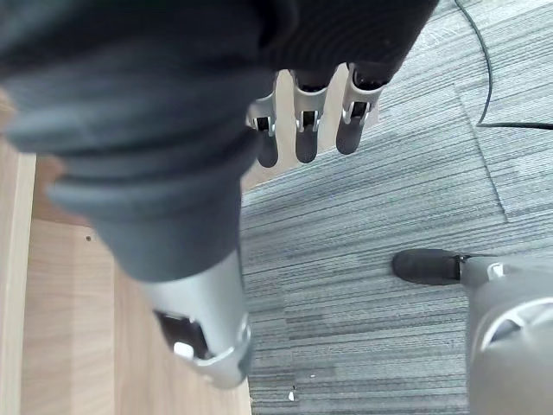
In this photo, does the spot at pixel x=492, y=244 lie less than 1000 millimetres from the point the shot was taken from? Answer yes or no.
Yes.
How much depth separates the spot at pixel x=211, y=299 from the spot at pixel x=511, y=130? A rough figure will do. Spell it out.
Four hundred twenty-five millimetres.
Looking at this photo, what's the depth of the spot at pixel x=256, y=312? A rough figure will do. Spell it out.
Six hundred fifty-four millimetres.
I want to know how far the spot at pixel x=248, y=277 is from the camera. A rough figure will do. Spell it out.
Six hundred eighty millimetres.
What's the range from the camera to the spot at pixel x=524, y=219? A rough figure will do. Spell it out.
Four hundred eighty-three millimetres.
